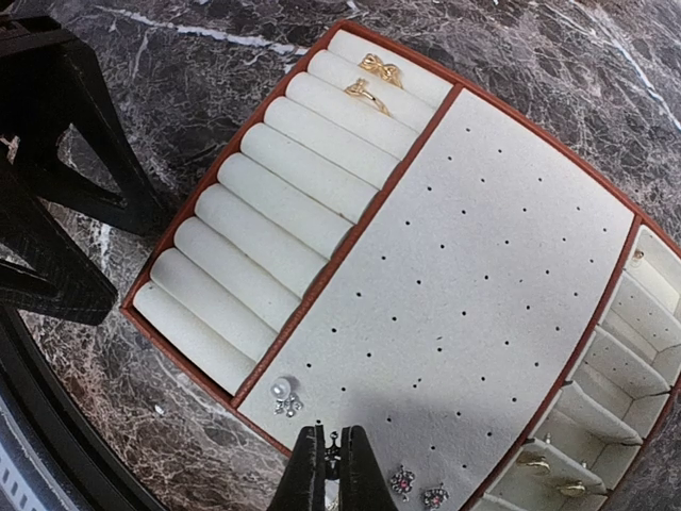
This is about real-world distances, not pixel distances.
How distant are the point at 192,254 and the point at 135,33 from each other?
0.168 meters

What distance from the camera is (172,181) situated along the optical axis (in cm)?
16.0

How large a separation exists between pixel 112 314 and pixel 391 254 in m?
0.133

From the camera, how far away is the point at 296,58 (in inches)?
6.38

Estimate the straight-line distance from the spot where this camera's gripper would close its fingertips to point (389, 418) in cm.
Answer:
2.6

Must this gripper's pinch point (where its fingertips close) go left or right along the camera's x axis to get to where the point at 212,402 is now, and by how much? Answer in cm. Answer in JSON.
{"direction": "left", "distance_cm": 5.1}

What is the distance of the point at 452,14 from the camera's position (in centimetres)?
15.7

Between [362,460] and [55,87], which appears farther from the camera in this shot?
[55,87]

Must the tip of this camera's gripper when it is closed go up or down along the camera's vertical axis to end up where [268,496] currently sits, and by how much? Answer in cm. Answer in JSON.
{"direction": "down", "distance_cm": 5.2}

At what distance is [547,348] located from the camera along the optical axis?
10.9 cm

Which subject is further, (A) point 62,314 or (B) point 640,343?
(B) point 640,343

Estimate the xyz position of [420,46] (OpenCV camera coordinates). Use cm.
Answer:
(4.4, -10.3, 15.6)

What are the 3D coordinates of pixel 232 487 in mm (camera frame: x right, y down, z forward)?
(-44, 102, 136)

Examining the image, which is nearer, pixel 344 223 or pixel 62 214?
pixel 344 223

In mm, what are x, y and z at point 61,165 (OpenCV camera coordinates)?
(-115, -39, 123)

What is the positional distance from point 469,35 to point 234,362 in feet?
0.609

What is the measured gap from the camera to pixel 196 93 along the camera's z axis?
16.6 cm

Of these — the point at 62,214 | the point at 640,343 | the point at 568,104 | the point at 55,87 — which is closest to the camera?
the point at 55,87

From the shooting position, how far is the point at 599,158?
138 mm

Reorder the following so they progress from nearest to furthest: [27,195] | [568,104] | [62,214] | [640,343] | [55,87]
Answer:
[27,195] → [55,87] → [640,343] → [568,104] → [62,214]

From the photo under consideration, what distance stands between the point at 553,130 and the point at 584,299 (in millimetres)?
82

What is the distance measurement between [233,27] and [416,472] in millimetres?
226

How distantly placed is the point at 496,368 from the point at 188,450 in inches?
5.24

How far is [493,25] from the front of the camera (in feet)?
0.503

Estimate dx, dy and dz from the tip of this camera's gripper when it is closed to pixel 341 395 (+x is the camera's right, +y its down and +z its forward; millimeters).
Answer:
(3, -6, 21)

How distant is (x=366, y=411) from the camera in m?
0.113

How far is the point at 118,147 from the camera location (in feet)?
0.364
